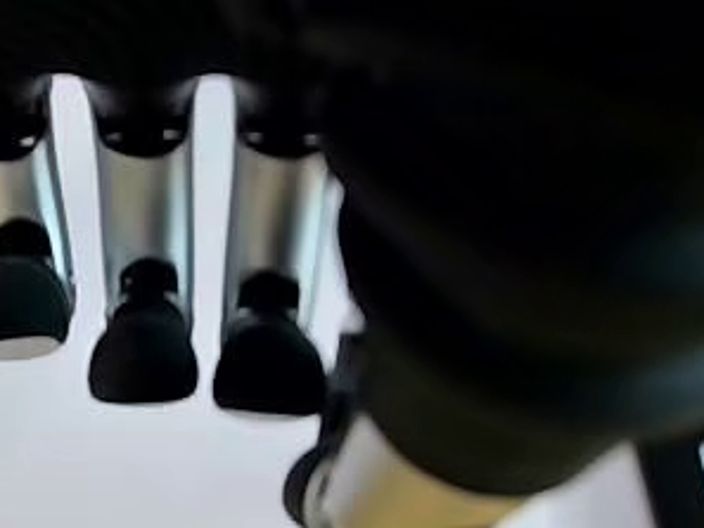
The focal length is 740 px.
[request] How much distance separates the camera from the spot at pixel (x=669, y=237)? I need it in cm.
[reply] 5.9 centimetres
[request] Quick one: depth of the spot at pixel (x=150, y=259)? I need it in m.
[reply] 0.129 metres
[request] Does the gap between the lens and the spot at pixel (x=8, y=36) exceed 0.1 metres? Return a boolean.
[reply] False
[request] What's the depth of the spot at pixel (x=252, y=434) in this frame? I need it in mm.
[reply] 288 millimetres
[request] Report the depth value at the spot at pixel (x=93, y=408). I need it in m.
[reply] 0.266 metres
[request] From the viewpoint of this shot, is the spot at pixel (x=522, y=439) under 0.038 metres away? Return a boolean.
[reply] False
